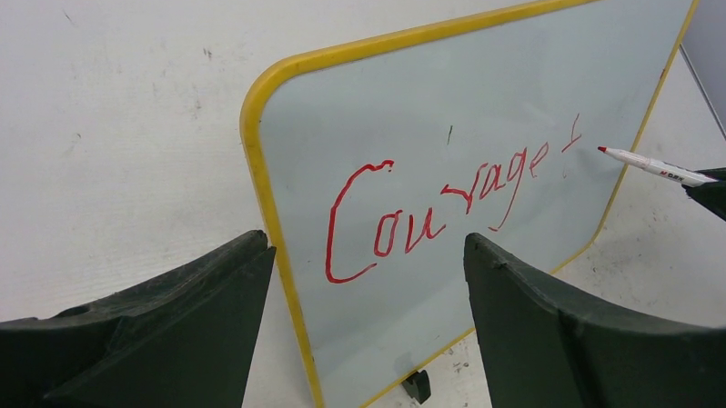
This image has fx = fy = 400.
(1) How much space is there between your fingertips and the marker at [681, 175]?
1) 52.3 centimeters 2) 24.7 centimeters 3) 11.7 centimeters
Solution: 2) 24.7 centimeters
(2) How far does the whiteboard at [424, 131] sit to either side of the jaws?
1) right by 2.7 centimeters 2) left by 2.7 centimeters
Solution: 1) right by 2.7 centimeters
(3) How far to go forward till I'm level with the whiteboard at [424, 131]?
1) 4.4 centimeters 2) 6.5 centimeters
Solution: 2) 6.5 centimeters
